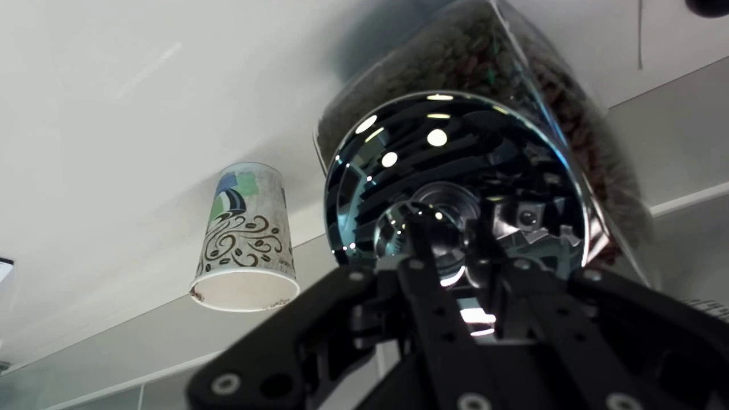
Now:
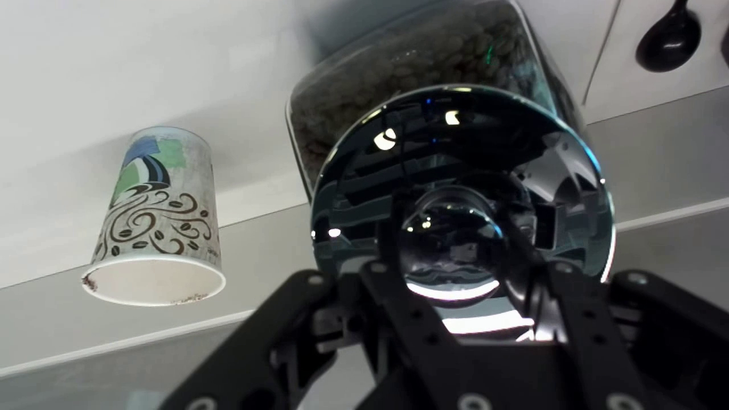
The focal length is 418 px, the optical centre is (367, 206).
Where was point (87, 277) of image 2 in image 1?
[193, 290]
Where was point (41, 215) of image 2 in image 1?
[172, 246]
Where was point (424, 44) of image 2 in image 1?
[412, 56]
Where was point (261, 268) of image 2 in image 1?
hidden
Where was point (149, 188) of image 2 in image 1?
[230, 214]
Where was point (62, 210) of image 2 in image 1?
[185, 240]
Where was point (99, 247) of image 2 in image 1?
[199, 266]
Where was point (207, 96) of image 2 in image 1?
[265, 132]
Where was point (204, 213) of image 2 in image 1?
[275, 230]
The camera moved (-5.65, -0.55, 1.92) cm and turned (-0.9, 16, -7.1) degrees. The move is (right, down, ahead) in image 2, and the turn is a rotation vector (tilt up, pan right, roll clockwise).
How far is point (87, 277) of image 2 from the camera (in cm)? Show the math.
In image 1: (193, 290)
Lens distortion: small
Corrected for the turn = (193, 290) rotated by (0.9, -16, 7.1) degrees = (23, 264)
Shift in x = 23 - 87 = -64 px
Pixels from centre = 23 - 367 = -344 px
Depth = (focal length * move right - pixels from centre * move ahead) / shift = (418 * (-5.65) - (-344) * 1.92) / (-64) = (-2361.7 - (-660.48)) / (-64) = -1701.22 / (-64) = 26.6 cm
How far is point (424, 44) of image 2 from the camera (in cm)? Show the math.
In image 1: (412, 56)
Lens distortion: small
Corrected for the turn = (412, 56) rotated by (0.9, -16, 7.1) degrees = (314, 48)
Shift in x = 314 - 424 = -110 px
Pixels from centre = 314 - 367 = -53 px
Depth = (focal length * move right - pixels from centre * move ahead) / shift = (418 * (-5.65) - (-53) * 1.92) / (-110) = (-2361.7 - (-101.76)) / (-110) = -2259.94 / (-110) = 20.5 cm
